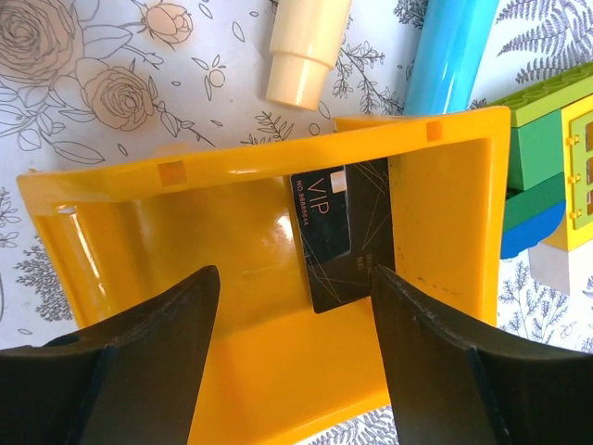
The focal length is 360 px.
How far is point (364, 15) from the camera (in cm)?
18.5
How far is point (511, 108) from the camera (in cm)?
20.2
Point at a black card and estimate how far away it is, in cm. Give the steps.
Position in the image: (343, 212)
Endpoints: (302, 244), (391, 228)
Apparent size = √((391 - 302)² + (244 - 228)²) = 90 px
Physical size ≈ 5.4 cm
Distance from the camera = focal length · physical size / apparent size = 360 · 5.4 / 90 = 21.6 cm
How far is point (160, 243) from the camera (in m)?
0.183
